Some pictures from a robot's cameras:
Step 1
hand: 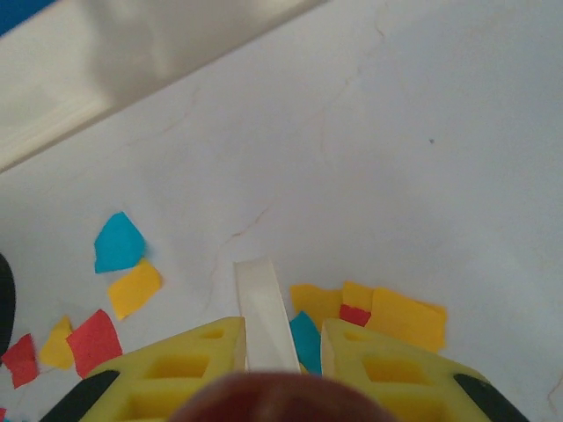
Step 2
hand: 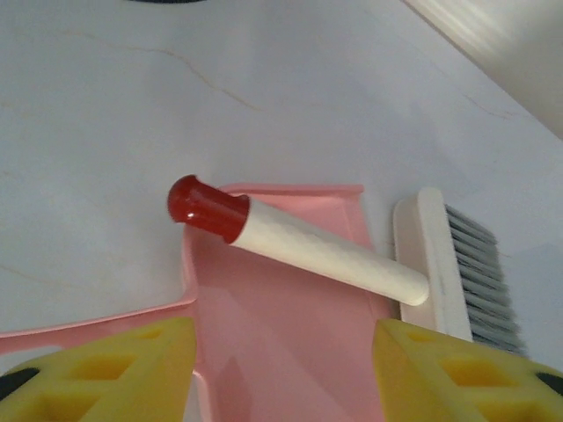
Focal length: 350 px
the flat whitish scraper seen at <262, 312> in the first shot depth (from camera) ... 0.160 meters
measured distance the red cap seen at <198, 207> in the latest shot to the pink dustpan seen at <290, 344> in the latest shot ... 0.091 meters
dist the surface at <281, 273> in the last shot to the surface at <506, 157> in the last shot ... 0.275 meters
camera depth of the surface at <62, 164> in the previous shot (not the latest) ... 0.449 meters
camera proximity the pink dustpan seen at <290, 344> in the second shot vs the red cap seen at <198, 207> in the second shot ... the red cap
